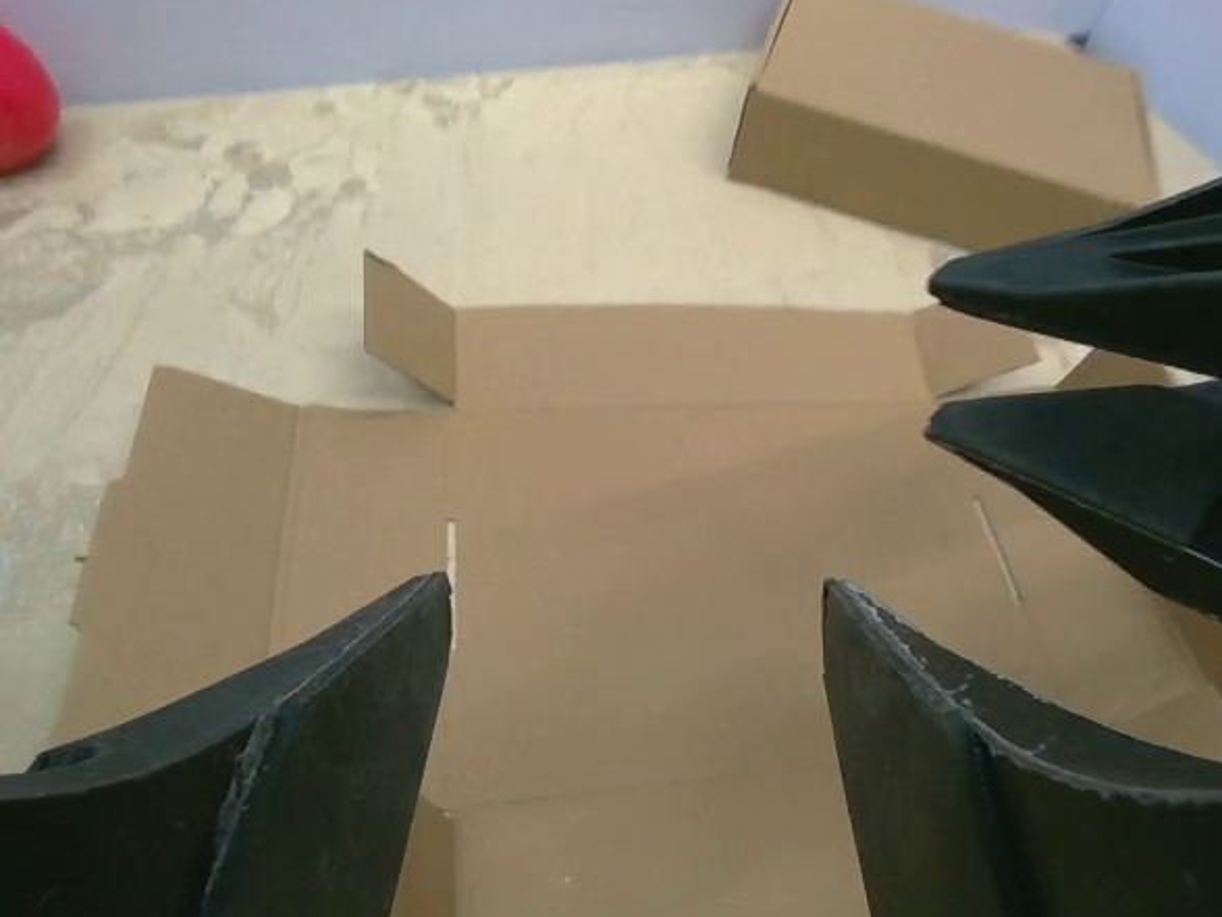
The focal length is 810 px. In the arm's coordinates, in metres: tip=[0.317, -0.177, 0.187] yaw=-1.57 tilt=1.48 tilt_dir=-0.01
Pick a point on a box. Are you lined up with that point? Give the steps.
Box: pixel (639, 487)
Going straight down, the gripper lands at: (581, 825)
Offset right in the image ≈ 0.017 m
Offset up in the image ≈ 0.148 m
Image right, in the arm's axes = (cos(yaw), sin(yaw)) = (cos(-1.57), sin(-1.57)) = (0.001, -1.000)
Image up, in the arm's axes = (-sin(yaw), cos(yaw)) = (1.000, 0.001)
Move = offset right * image right + offset up * image up = 0.017 * (0.001, -1.000) + 0.148 * (1.000, 0.001) = (0.148, -0.017) m
New position = tip + move = (0.317, -0.177) + (0.148, -0.017) = (0.465, -0.194) m
Distance to move = sqrt(0.148^2 + (-0.017)^2) = 0.149 m
Lined up (within 0.02 m)? 0.149 >= 0.02, so no
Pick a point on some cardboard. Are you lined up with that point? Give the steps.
Cardboard: pixel (898, 113)
Going straight down, the gripper lands at: (581, 825)
Offset right in the image ≈ 0.164 m
Offset up in the image ≈ 0.397 m
Image right, in the arm's axes = (cos(yaw), sin(yaw)) = (cos(-1.57), sin(-1.57)) = (0.001, -1.000)
Image up, in the arm's axes = (-sin(yaw), cos(yaw)) = (1.000, 0.001)
Move = offset right * image right + offset up * image up = 0.164 * (0.001, -1.000) + 0.397 * (1.000, 0.001) = (0.397, -0.164) m
New position = tip + move = (0.317, -0.177) + (0.397, -0.164) = (0.714, -0.341) m
Distance to move = sqrt(0.397^2 + (-0.164)^2) = 0.430 m
Lined up (within 0.02 m)? 0.430 >= 0.02, so no
